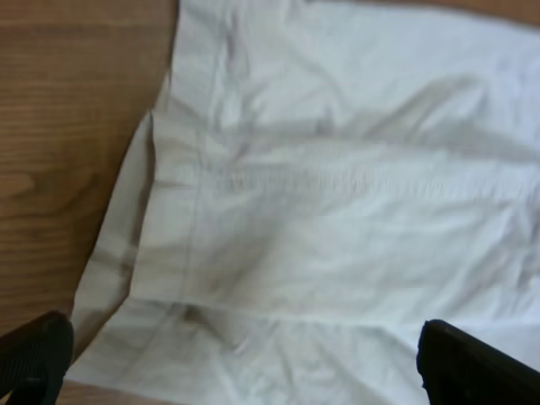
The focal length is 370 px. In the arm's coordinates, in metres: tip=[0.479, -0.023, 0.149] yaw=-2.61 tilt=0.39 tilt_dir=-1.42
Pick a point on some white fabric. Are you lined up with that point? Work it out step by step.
White fabric: pixel (377, 134)
Where the gripper would land: (211, 233)
Offset right in the picture ≈ 0.116 m
Offset up in the picture ≈ 0.069 m
Picture right, in the arm's axes = (cos(yaw), sin(yaw)) = (cos(-2.61), sin(-2.61)) = (-0.862, -0.507)
Picture up, in the arm's axes = (-sin(yaw), cos(yaw)) = (0.507, -0.862)
Move = offset right × picture right + offset up × picture up = 0.116 × (-0.862, -0.507) + 0.069 × (0.507, -0.862) = (-0.065, -0.118) m
New position = tip + move = (0.479, -0.023) + (-0.065, -0.118) = (0.414, -0.141) m
Length of the move = √((-0.065)² + (-0.118)²) = 0.135 m
Lined up (within 0.02 m)? 0.135 ≥ 0.02, so no
